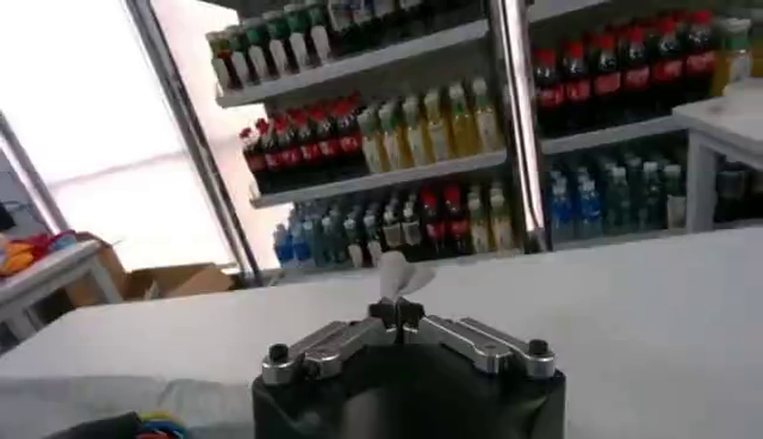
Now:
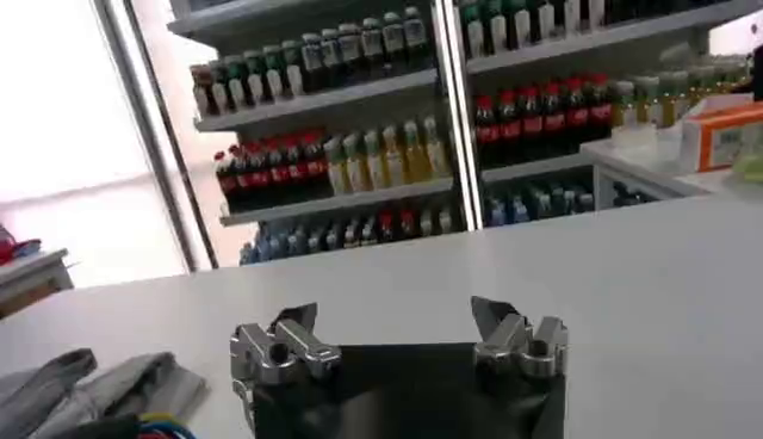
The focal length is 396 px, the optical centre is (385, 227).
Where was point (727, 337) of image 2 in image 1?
out of view
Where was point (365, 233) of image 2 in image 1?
[406, 213]
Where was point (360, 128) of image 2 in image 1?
[399, 95]
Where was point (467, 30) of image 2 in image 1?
out of view
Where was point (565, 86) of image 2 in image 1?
[653, 30]
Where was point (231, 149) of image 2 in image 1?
[258, 125]
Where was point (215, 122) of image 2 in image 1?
[238, 95]
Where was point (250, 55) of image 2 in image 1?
[270, 17]
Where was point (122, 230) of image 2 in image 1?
[162, 207]
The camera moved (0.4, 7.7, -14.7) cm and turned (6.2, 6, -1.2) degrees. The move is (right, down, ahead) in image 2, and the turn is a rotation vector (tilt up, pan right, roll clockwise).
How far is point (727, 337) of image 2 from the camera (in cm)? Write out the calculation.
In image 1: out of view, so can't triangulate
Depth by eye ≈ 30.7 cm
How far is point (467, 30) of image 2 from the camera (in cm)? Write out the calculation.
In image 1: out of view, so can't triangulate
Depth by eye ≈ 125.2 cm
